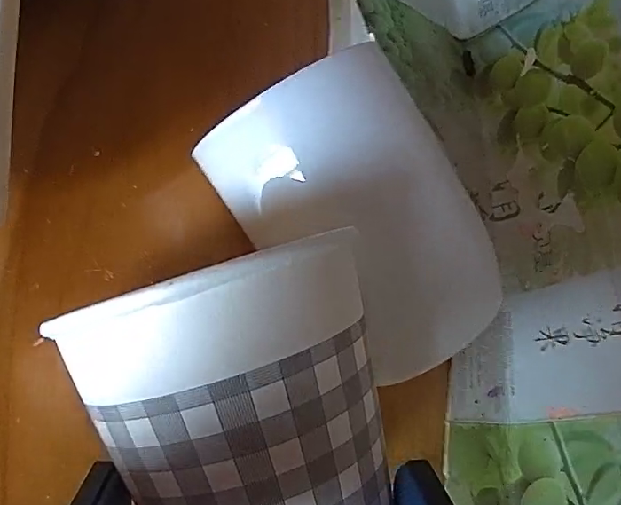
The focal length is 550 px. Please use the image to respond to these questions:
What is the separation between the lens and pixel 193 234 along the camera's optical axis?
165 millimetres

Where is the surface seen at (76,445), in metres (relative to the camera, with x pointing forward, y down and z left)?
(0.128, 0.050, 0.061)

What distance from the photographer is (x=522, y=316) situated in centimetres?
23.3

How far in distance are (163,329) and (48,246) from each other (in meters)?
0.076

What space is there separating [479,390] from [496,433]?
0.069 feet

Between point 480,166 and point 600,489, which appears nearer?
point 600,489

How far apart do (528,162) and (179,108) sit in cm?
16.4

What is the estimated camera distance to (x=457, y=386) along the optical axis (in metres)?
0.214

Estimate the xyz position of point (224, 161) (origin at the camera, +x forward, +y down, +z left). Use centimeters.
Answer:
(14.7, -2.5, 2.3)

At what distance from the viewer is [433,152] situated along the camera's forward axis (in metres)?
0.154

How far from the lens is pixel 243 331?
85 millimetres

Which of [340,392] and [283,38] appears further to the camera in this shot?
[283,38]

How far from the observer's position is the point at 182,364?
8.3 cm

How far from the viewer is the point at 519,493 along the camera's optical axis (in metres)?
0.207

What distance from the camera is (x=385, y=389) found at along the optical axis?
0.192 m

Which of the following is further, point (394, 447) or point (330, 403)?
point (394, 447)
